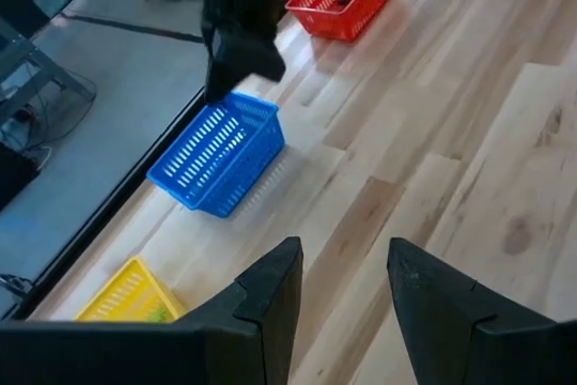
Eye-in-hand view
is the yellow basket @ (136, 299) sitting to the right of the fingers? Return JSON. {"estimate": false}
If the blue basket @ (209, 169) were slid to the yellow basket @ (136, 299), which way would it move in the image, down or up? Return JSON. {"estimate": "down"}
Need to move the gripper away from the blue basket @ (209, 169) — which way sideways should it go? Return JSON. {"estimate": "right"}
